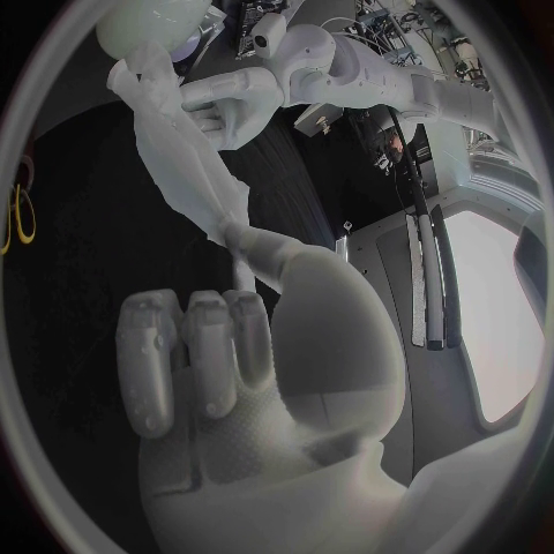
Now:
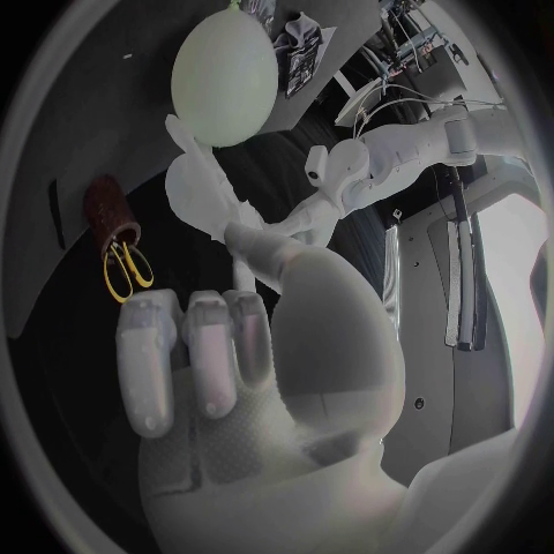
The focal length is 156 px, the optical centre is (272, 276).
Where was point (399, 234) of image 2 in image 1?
[349, 244]
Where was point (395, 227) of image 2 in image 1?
[344, 238]
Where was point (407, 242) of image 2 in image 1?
[356, 252]
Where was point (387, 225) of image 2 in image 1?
[337, 235]
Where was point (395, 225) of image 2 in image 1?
[345, 236]
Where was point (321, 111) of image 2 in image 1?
[283, 117]
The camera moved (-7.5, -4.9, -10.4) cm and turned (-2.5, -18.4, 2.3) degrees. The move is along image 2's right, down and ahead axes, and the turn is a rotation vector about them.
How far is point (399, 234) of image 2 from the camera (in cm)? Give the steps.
In image 1: (349, 244)
Lens distortion: too large to triangulate
Depth by eye ≈ 210.1 cm
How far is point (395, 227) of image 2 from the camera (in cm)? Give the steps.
In image 1: (344, 238)
Lens distortion: too large to triangulate
Depth by eye ≈ 229.2 cm
